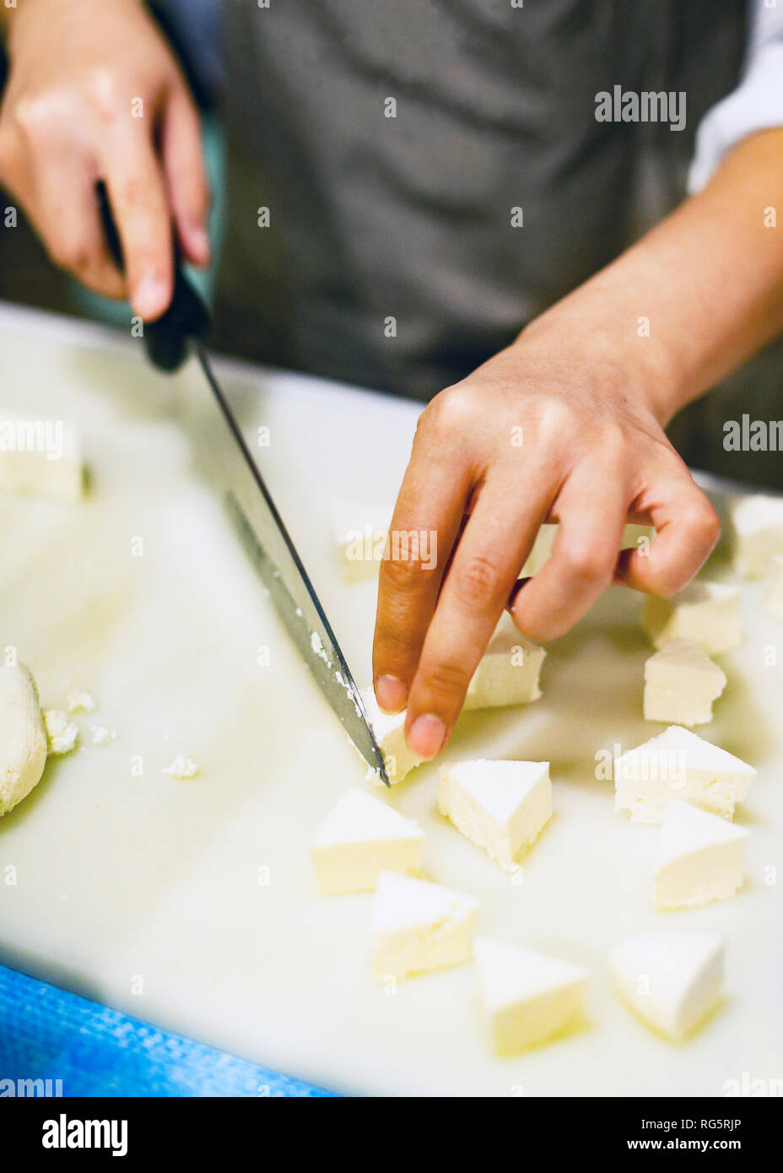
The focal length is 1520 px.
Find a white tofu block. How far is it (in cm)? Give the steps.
Position in the image: (679, 776)
Edges: (614, 779), (755, 773)
Apparent span = sqrt((755 - 614)^2 + (779 - 773)^2) = 141 px
Physical span ≈ 4.0 cm
Depth = focal length * physical span / apparent span = 1520 * 4.0 / 141 = 43.1 cm
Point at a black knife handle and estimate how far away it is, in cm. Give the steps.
Position in the image: (177, 312)
Edges: (99, 183), (186, 352)
Apparent span = sqrt((186 - 99)^2 + (352 - 183)^2) = 190 px
Physical span ≈ 6.9 cm
Depth = focal length * physical span / apparent span = 1520 * 6.9 / 190 = 55.2 cm
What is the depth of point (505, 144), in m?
0.56
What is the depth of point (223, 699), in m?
0.48
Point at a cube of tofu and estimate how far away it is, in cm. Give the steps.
Position in the image: (526, 995)
Edges: (475, 947), (569, 1026)
Apparent span = sqrt((569 - 475)^2 + (1026 - 947)^2) = 123 px
Physical span ≈ 3.2 cm
Depth = focal length * physical span / apparent span = 1520 * 3.2 / 123 = 39.5 cm
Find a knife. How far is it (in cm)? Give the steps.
Position in the image: (253, 504)
Edges: (99, 184), (385, 781)
Apparent span = sqrt((385 - 99)^2 + (781 - 184)^2) = 662 px
Physical span ≈ 22.2 cm
Depth = focal length * physical span / apparent span = 1520 * 22.2 / 662 = 51.0 cm
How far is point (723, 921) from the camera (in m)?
0.42
